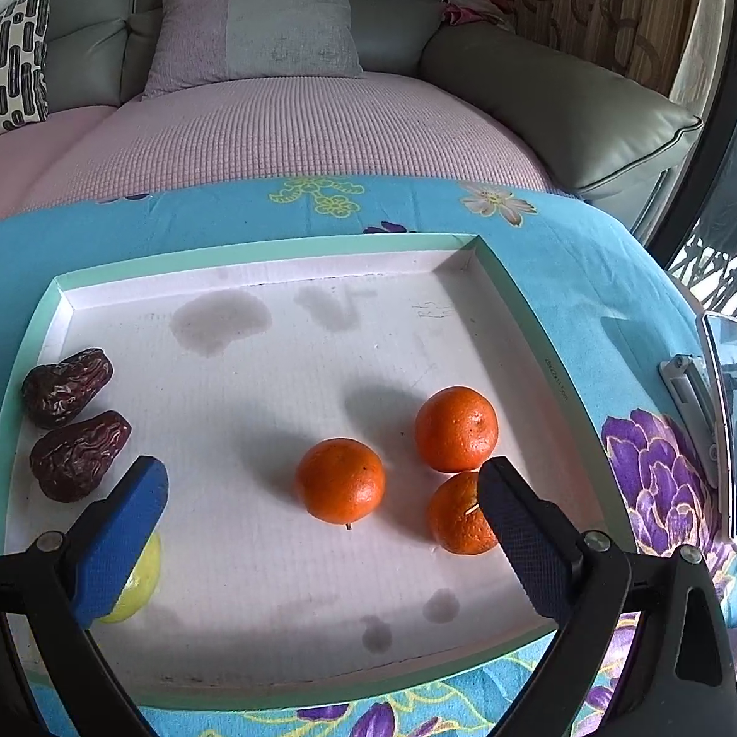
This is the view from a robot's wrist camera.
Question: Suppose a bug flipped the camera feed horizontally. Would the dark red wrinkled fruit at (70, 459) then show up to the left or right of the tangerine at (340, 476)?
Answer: right

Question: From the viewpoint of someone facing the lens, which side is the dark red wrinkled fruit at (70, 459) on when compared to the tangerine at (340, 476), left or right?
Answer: right

